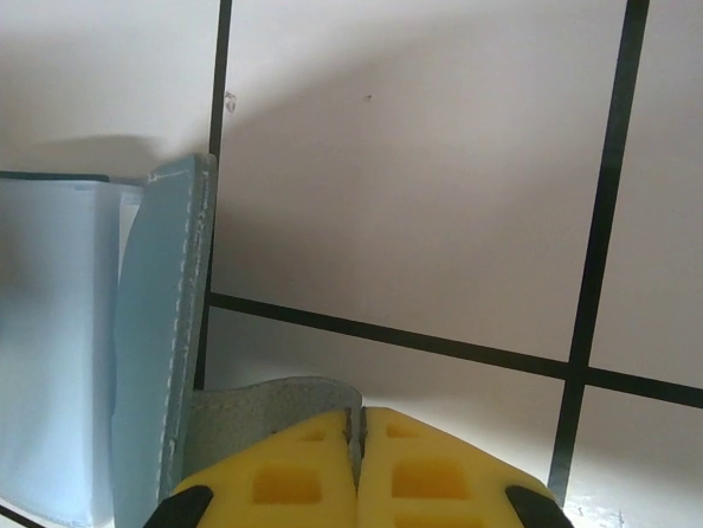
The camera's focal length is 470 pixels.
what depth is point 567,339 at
10.2 cm, roughly.
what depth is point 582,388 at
10.1 cm, roughly.
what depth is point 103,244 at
12.7 cm, roughly.
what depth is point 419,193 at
11.1 cm, roughly.
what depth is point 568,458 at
10.3 cm, roughly.
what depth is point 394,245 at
11.4 cm, roughly.
